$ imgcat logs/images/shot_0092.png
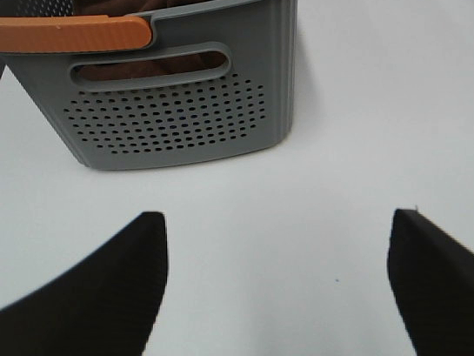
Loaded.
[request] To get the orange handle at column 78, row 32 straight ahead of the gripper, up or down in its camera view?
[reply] To face the orange handle at column 78, row 32 head-on, the arm should shift in its camera frame up.
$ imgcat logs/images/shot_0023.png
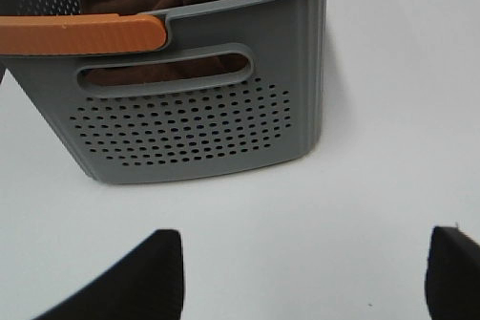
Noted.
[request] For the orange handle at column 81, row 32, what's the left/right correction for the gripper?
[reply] Seen from the wrist camera, the orange handle at column 81, row 32 is offset from the fingertips by 0.133 meters to the left.
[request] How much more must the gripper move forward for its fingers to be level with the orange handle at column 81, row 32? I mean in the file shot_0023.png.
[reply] The gripper's remaining advance to be level with the orange handle at column 81, row 32 is 0.194 meters.
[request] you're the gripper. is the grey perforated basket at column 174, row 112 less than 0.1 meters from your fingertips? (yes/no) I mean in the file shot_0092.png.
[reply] No
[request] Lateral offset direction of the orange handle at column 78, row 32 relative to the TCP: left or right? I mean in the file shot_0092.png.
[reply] The orange handle at column 78, row 32 lies to the gripper's left.
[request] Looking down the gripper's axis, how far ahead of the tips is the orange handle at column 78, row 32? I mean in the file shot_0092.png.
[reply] Projected onto the approach axis, the distance from the fingertips to the orange handle at column 78, row 32 comes to 0.195 meters.
